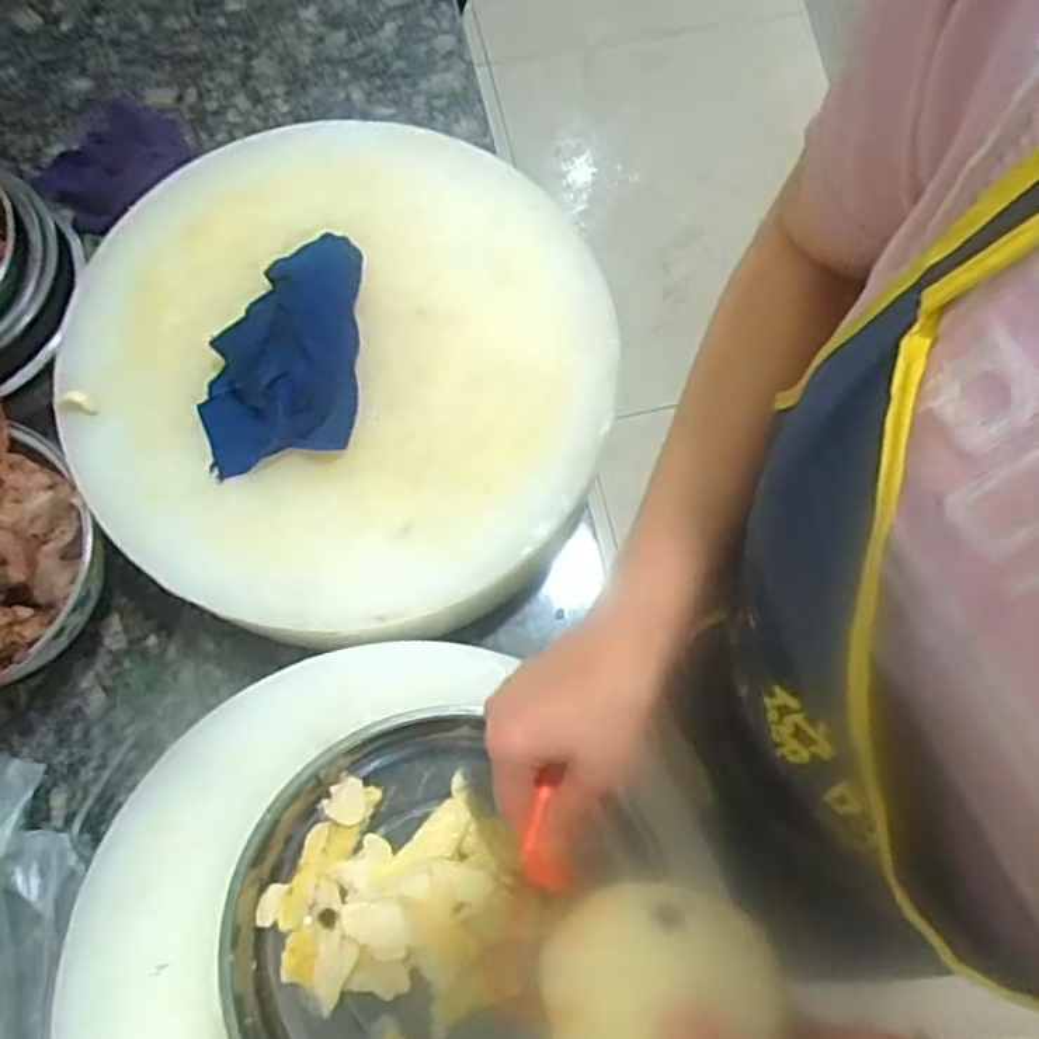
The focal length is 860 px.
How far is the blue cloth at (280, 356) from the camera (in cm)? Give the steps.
Endpoints: (325, 233), (319, 452)
Real size ≈ 14.3 cm
Apparent size = √((325 - 319)² + (452 - 233)²) = 219 px
Depth = focal length × real size / apparent size = 860 × 14.3 / 219 = 56.2 cm
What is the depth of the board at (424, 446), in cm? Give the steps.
Endpoints: (53, 378), (619, 378)
Real size ≈ 37.7 cm
Apparent size = 619 - 53 = 566 px
Depth = focal length × real size / apparent size = 860 × 37.7 / 566 = 57.3 cm
